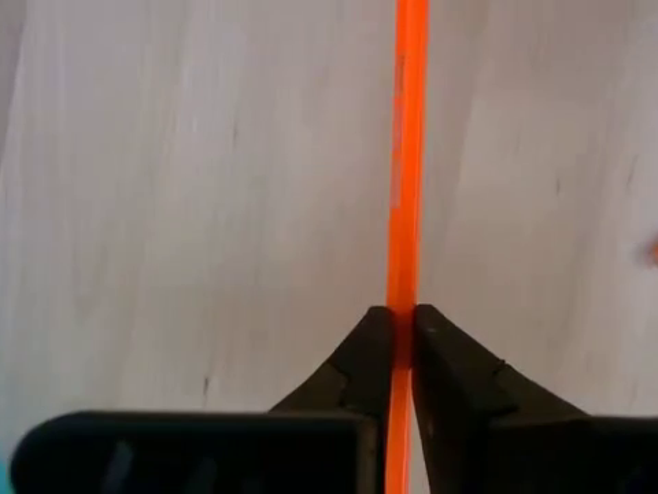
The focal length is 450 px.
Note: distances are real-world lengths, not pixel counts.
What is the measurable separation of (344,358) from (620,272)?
0.383 ft

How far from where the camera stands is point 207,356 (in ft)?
0.477

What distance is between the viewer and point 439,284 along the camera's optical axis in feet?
0.471

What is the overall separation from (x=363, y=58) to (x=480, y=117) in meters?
0.042

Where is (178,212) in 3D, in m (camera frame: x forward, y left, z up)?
(0.145, 0.047, 0.011)

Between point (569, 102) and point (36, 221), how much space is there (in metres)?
0.176

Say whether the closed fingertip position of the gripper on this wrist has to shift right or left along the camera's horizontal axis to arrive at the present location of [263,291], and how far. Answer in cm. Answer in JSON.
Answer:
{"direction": "left", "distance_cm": 3.9}

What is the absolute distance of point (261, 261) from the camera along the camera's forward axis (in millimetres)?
144

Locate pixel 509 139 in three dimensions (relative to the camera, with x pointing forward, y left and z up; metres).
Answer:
(0.142, -0.059, 0.035)

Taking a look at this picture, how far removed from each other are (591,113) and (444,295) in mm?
78

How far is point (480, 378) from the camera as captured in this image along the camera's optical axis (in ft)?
0.221

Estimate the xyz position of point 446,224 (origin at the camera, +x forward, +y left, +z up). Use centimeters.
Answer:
(14.3, -3.8, 0.7)

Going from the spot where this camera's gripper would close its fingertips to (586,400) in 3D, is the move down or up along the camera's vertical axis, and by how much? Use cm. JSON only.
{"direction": "down", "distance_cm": 3.2}

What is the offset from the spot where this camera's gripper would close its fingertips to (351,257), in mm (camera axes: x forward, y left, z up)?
(36, 10, 17)

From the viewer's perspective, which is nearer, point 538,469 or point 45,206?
point 538,469

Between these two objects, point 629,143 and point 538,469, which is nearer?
point 538,469

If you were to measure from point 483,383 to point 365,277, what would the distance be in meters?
0.080

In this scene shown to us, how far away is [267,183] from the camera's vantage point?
14.4 centimetres

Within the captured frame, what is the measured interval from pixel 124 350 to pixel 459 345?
11.2 centimetres

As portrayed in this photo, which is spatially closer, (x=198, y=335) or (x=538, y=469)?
(x=538, y=469)

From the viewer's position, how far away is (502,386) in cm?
6.5

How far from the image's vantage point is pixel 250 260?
0.474 ft

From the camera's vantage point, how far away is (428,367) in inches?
3.18

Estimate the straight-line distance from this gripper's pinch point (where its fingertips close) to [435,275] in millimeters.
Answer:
41

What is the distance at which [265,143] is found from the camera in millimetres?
143
